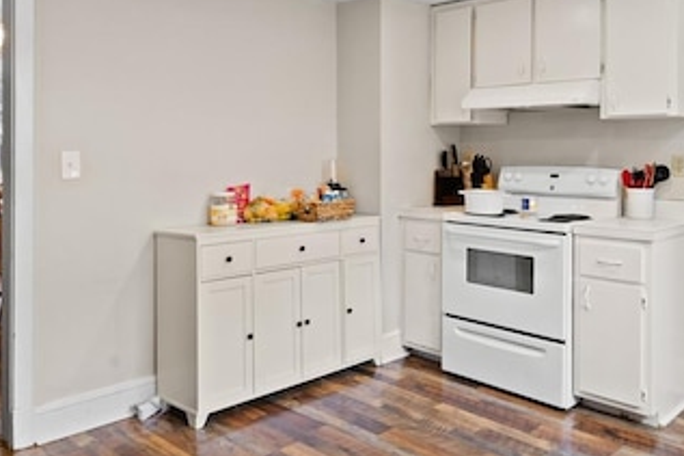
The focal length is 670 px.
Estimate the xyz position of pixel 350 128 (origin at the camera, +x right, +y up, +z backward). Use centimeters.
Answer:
(6, 63, -417)

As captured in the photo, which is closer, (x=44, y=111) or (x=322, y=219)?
(x=44, y=111)

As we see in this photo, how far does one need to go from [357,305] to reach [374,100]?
3.98ft

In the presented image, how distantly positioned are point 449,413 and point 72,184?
81.7 inches

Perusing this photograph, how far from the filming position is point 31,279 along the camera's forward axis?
305 centimetres

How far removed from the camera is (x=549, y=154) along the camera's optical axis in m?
4.01

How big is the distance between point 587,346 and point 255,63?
2325 mm

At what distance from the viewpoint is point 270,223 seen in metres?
3.66

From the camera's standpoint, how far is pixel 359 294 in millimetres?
3935

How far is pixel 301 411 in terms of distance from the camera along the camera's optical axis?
11.2 ft

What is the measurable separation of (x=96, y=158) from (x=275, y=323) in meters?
1.19

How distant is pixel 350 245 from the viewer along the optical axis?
386 cm

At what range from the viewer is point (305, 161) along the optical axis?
4116 mm

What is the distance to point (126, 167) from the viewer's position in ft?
10.9

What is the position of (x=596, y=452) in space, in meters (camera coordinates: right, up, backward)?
(1.08, -0.94, -2.88)

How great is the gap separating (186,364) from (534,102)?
224 cm

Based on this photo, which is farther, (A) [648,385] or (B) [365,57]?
(B) [365,57]

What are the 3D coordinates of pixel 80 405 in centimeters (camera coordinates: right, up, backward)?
(-118, -79, -327)

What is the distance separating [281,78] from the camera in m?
3.93

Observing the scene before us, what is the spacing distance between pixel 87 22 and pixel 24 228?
969 mm

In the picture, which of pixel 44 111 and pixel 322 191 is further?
pixel 322 191
